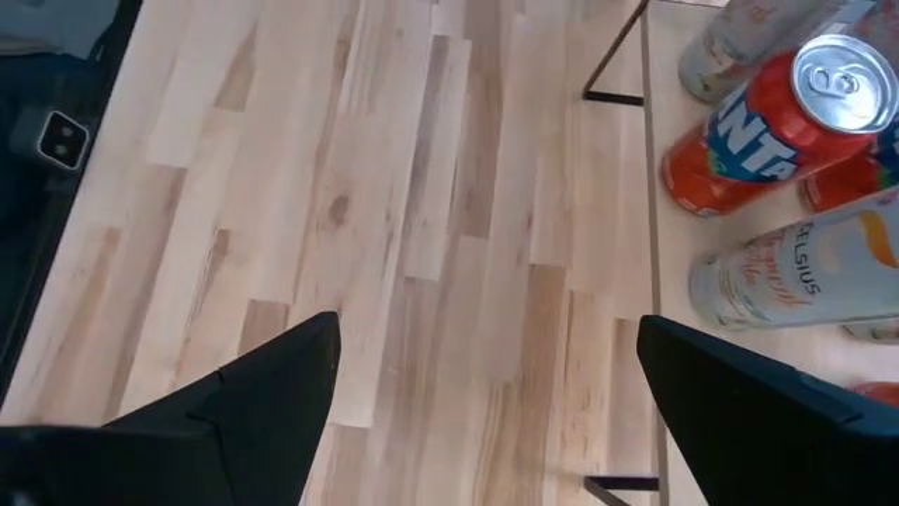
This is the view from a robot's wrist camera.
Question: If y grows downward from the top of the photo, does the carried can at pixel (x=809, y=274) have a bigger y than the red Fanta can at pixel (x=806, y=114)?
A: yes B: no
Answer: A

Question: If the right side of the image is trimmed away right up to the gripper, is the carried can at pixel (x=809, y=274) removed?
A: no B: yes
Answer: B

